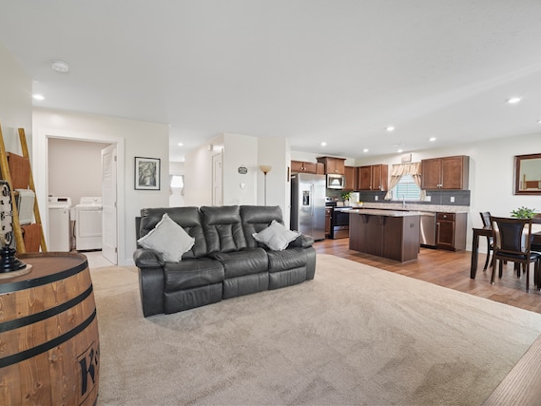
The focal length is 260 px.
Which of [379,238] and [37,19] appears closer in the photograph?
[37,19]

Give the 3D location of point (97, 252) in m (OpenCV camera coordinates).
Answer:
(-3.50, 1.00, 5.15)

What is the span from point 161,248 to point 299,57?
2277 millimetres

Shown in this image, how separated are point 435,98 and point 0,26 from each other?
14.2ft

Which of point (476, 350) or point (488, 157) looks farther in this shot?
point (488, 157)

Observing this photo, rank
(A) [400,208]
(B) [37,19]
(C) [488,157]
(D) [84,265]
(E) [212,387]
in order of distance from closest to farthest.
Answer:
1. (D) [84,265]
2. (E) [212,387]
3. (B) [37,19]
4. (C) [488,157]
5. (A) [400,208]

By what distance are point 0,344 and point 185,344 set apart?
132 cm

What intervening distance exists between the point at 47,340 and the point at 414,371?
1.99m

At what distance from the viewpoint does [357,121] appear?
13.9 feet

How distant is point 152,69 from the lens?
8.35 feet

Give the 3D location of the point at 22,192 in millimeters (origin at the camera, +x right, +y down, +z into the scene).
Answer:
(-2154, -90, 2206)

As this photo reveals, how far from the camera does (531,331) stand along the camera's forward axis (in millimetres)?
2163

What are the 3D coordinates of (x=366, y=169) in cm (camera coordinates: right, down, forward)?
(287, -99, 767)

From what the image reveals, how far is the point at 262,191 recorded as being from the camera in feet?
18.3

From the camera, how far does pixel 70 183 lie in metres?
5.69

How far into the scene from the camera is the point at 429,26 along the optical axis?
187 centimetres

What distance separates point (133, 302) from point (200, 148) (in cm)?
464

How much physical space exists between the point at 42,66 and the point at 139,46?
1158 mm

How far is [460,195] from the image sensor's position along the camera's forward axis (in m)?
5.95

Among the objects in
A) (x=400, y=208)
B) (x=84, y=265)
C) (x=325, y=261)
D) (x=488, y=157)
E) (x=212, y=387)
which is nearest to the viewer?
(x=84, y=265)

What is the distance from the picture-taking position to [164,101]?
3395 millimetres

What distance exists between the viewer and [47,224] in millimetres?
3772

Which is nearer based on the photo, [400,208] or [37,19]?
[37,19]
